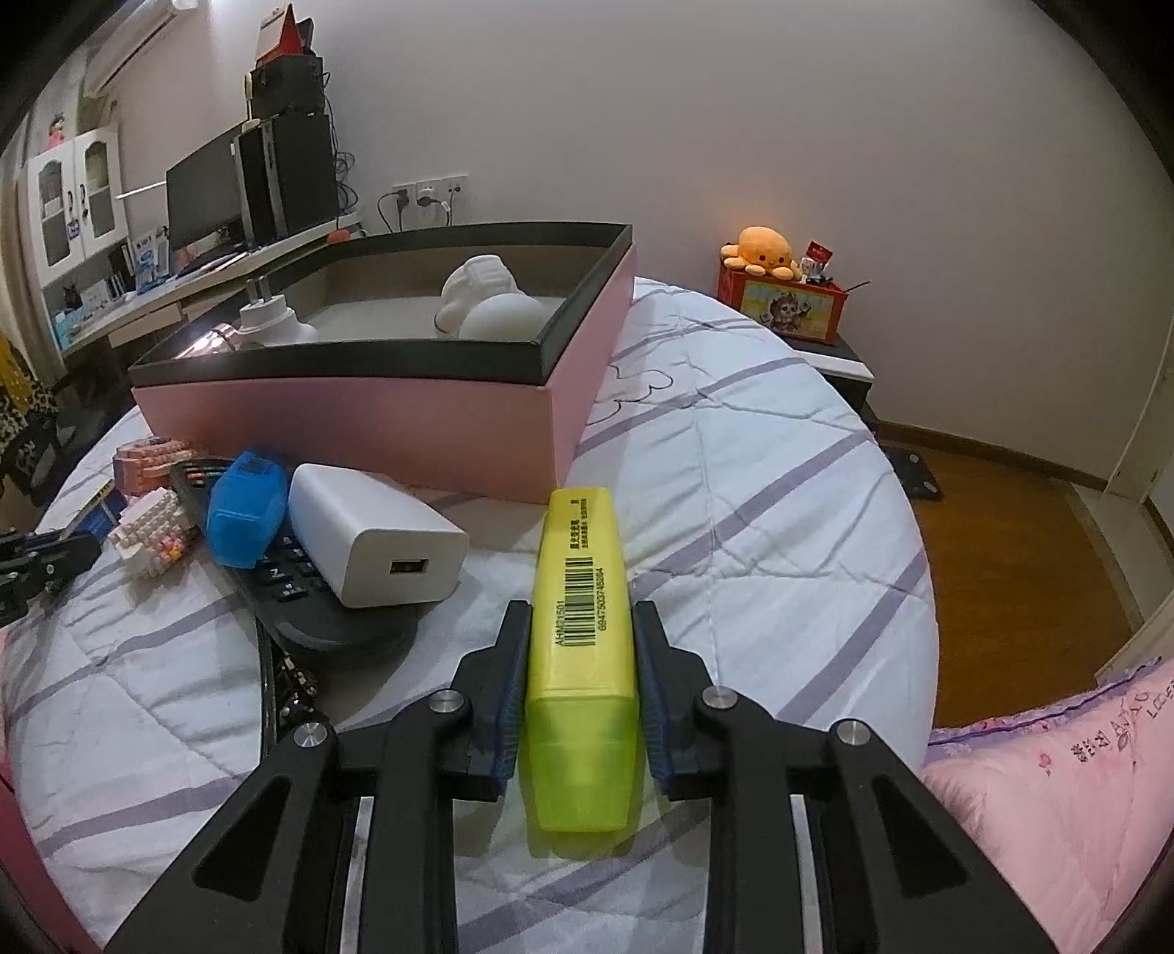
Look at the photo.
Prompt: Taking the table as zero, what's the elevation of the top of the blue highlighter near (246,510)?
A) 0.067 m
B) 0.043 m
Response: B

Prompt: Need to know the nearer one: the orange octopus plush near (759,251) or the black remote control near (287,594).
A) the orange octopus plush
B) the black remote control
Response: B

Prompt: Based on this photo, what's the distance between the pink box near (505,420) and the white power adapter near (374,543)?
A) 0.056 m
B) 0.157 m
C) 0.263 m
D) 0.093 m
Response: A

